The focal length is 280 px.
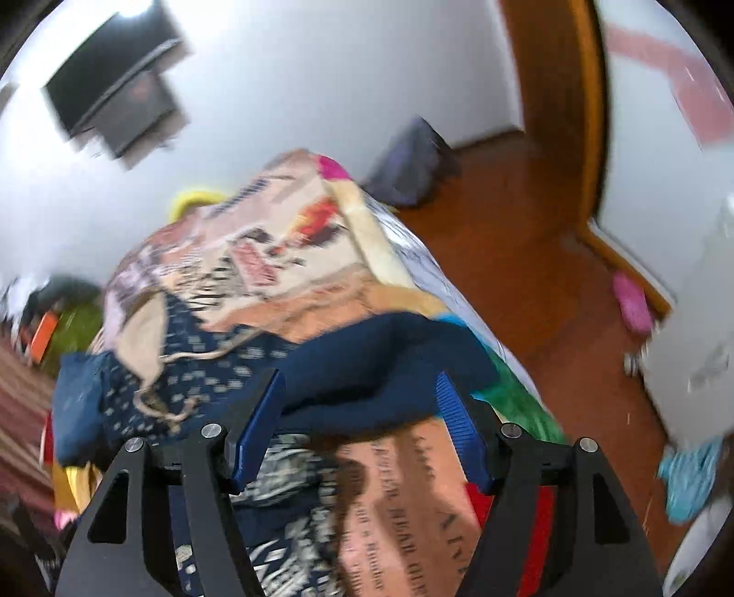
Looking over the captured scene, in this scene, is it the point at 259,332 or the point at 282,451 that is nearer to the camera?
the point at 282,451

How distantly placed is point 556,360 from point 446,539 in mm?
769

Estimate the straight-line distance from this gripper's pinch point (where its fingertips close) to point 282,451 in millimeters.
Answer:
82

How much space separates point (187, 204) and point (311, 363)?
1428 mm

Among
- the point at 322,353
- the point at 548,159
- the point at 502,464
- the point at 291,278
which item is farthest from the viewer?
the point at 548,159

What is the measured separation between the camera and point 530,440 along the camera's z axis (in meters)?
0.066

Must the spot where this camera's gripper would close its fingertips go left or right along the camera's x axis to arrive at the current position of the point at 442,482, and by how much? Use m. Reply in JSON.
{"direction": "right", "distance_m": 0.057}

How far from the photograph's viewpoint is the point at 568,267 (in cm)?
83.9

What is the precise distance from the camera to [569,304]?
0.761m

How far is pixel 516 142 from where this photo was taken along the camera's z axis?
1.499 metres

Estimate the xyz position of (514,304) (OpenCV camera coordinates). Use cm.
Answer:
(52.5, 0.1, 84.9)

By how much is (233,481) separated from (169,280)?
27.05 inches

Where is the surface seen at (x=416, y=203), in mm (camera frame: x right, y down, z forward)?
(281, -485, 1280)

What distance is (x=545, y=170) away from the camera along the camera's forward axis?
1228 mm

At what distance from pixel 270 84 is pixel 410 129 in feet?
2.325

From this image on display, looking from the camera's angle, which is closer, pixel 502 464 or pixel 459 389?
pixel 502 464

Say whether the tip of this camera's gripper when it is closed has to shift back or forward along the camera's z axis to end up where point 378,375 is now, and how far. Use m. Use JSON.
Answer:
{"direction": "forward", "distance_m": 0.082}

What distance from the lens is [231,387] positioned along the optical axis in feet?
0.815

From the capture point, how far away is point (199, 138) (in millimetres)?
1035

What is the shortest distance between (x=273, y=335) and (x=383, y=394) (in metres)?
0.125

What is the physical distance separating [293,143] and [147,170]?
2.548ft

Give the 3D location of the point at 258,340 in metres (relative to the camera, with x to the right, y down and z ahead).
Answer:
(-0.095, 0.034, 0.258)

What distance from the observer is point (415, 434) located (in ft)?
0.627

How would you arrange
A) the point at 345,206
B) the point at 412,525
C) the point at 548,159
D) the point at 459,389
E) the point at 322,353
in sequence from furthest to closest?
the point at 548,159 > the point at 345,206 > the point at 322,353 > the point at 412,525 > the point at 459,389

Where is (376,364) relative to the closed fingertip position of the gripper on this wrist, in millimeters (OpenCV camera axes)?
(13, 9, 82)

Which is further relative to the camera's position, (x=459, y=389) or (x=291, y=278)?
(x=291, y=278)

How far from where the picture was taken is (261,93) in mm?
1006
